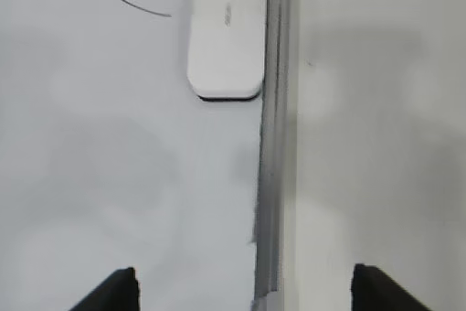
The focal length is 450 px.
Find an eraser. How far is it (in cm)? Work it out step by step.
Pixel: (227, 50)
Endpoints: (187, 48), (264, 51)
Span in pixels = √((264 − 187)² + (51 − 48)²) = 77 px
Actual span ≈ 6.3 cm
Depth = focal length × actual span ÷ span in pixels = 450 × 6.3 ÷ 77 = 36.8 cm
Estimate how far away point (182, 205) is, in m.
0.351
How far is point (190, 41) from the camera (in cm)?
37.1
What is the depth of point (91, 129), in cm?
37.8
